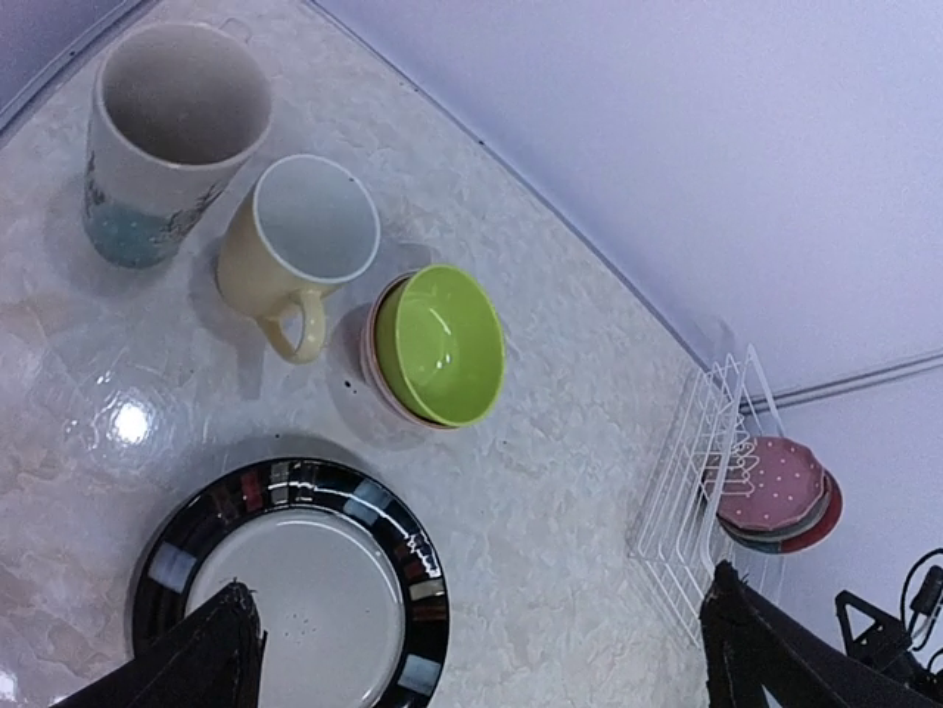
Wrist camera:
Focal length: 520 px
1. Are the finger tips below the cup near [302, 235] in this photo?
yes
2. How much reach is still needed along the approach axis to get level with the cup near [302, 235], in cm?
27.3
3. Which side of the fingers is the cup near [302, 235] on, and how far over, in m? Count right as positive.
-0.115
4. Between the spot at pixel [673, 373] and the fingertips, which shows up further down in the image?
the fingertips
